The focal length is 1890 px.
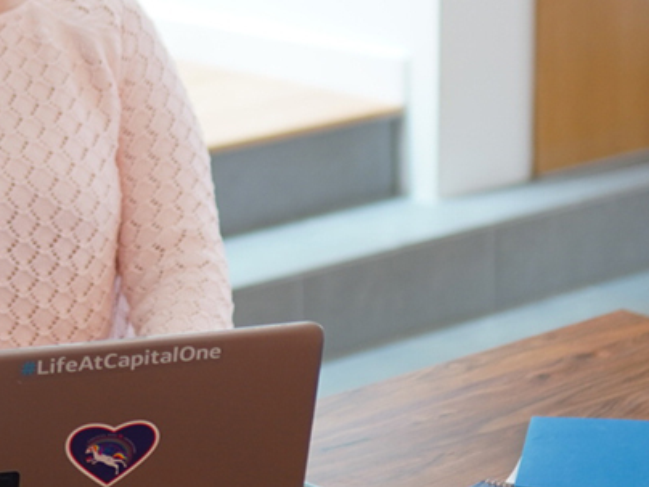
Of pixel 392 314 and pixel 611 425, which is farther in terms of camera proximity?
pixel 392 314

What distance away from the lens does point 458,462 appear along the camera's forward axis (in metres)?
1.68

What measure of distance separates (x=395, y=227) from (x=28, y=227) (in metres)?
1.89

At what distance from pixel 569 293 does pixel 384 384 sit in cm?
203

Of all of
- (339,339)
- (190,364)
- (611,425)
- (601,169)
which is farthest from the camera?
(601,169)

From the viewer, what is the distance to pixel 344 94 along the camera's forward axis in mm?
4012

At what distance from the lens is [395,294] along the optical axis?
356 centimetres

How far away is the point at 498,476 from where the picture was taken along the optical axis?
5.42ft

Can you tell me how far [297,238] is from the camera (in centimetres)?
362

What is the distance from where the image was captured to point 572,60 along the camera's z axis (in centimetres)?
404

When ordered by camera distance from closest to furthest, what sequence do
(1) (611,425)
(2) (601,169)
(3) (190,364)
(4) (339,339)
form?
(3) (190,364), (1) (611,425), (4) (339,339), (2) (601,169)

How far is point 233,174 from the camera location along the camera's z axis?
364cm

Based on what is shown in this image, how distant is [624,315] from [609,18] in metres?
2.10

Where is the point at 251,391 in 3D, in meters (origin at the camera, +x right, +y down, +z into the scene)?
(-0.05, 0.11, 1.42)

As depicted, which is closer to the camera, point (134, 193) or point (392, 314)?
point (134, 193)

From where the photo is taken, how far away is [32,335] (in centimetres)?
187

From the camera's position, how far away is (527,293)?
12.5 ft

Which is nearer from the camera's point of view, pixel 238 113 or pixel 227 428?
pixel 227 428

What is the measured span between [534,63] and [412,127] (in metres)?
0.30

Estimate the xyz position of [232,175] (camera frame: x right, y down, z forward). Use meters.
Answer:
(-0.18, -0.13, 3.64)

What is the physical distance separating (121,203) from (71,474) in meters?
0.56

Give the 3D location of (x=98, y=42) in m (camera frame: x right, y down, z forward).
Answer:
(-0.23, -0.20, 1.91)
